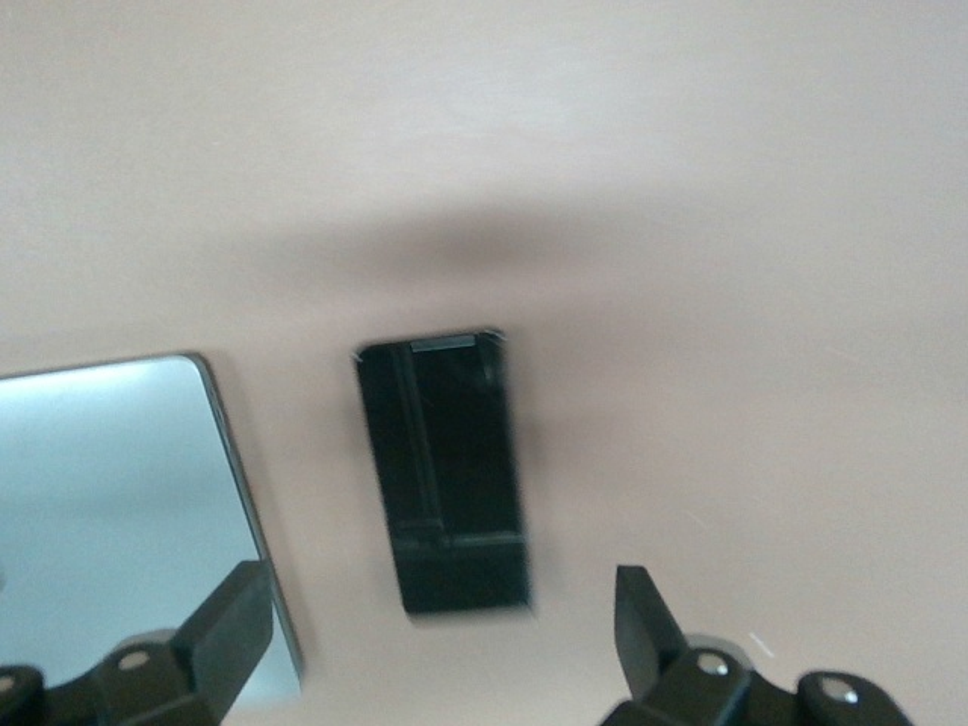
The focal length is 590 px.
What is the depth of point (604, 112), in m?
0.253
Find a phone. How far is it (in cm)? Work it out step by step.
Position in the image: (448, 468)
Opposite edges: (379, 483), (514, 468)
Span in the image = √((514 - 379)² + (483 - 468)²) = 136 px
Actual span ≈ 6.9 cm
Depth = focal length · actual span / span in the image = 590 · 6.9 / 136 = 29.9 cm
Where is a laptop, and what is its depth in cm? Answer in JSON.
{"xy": [121, 484], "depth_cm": 29.8}
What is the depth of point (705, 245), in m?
0.271
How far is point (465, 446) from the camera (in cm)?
29.4
